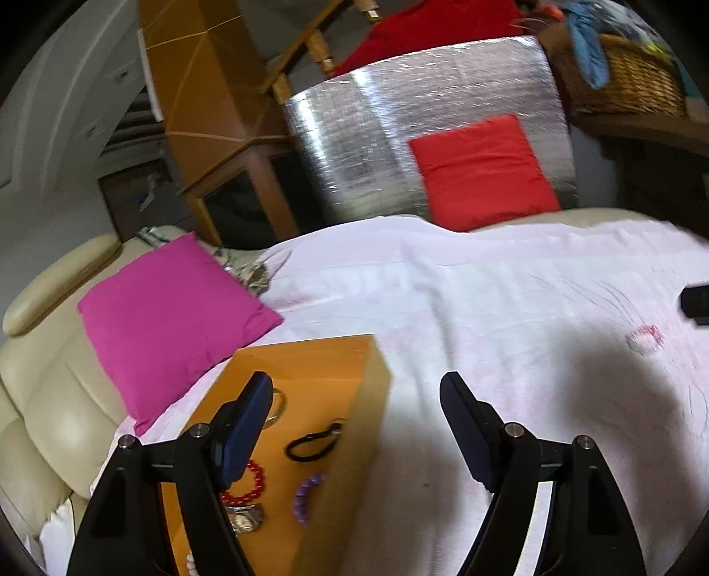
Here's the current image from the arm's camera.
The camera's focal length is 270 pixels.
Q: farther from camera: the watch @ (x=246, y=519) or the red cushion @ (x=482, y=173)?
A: The red cushion
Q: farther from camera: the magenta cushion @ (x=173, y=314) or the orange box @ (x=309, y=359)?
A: The magenta cushion
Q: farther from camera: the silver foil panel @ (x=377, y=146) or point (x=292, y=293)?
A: The silver foil panel @ (x=377, y=146)
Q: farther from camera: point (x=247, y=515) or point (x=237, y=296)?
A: Point (x=237, y=296)
